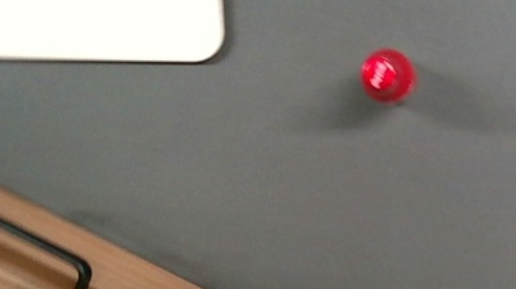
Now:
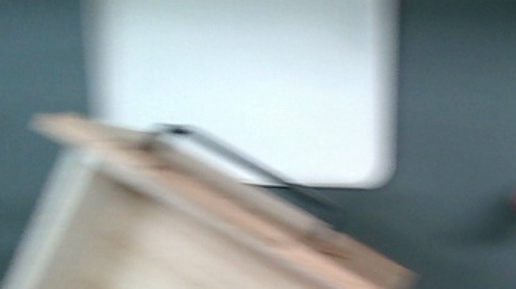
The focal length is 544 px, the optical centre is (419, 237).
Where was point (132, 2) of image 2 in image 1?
out of view
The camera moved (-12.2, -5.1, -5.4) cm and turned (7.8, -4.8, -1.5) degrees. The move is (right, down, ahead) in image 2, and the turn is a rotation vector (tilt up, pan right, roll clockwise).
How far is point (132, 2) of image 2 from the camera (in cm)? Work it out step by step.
Same point in image 1: out of view, so can't triangulate
Estimated depth ≈ 66.7 cm
